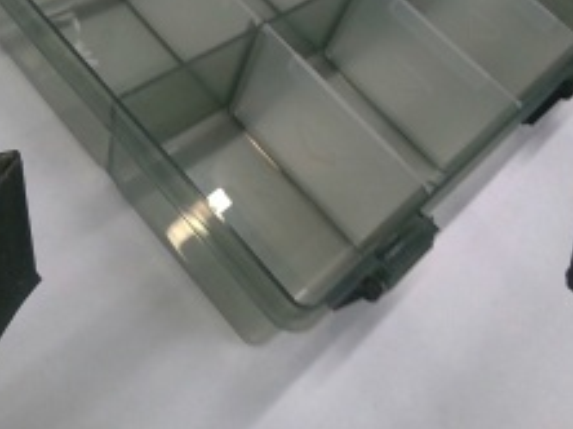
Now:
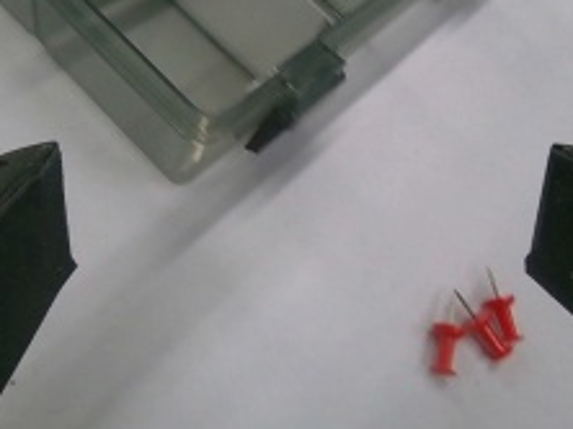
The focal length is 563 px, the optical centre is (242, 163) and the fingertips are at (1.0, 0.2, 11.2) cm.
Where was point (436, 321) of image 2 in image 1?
out of view
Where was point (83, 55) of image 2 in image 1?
[148, 192]
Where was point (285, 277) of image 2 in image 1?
out of view
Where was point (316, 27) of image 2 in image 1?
[411, 190]
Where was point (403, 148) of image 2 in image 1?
[483, 297]
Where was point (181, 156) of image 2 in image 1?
[262, 328]
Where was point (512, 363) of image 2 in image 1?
out of view
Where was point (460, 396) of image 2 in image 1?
out of view
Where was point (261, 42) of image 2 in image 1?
[342, 187]
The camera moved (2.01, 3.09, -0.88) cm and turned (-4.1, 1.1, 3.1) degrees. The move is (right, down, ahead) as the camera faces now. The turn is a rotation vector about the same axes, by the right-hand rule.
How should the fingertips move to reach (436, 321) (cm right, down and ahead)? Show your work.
In image 1: out of view, so can't triangulate
Depth ≈ 16.6 cm
Right of the camera = (x - centre x) * depth / focal length = (436 - 242) * 16.6 / 563 = 5.7 cm
Down from the camera = (y - centre y) * depth / focal length = (321 - 163) * 16.6 / 563 = 4.7 cm
From the fingertips = (right, down, depth) - fingertips = (5.7, 4.7, 16.6) - (1.0, 0.2, 11.2) = (4.7, 4.5, 5.4) cm
Between the fingers? no
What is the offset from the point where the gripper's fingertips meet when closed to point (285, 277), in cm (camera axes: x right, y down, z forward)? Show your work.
In image 1: out of view, so can't triangulate
Depth ≈ 16.0 cm
Right of the camera = (x - centre x) * depth / focal length = (285 - 242) * 16.0 / 563 = 1.2 cm
Down from the camera = (y - centre y) * depth / focal length = (277 - 163) * 16.0 / 563 = 3.2 cm
From the fingertips = (right, down, depth) - fingertips = (1.2, 3.2, 16.0) - (1.0, 0.2, 11.2) = (0.2, 3.0, 4.8) cm
Between the fingers? no
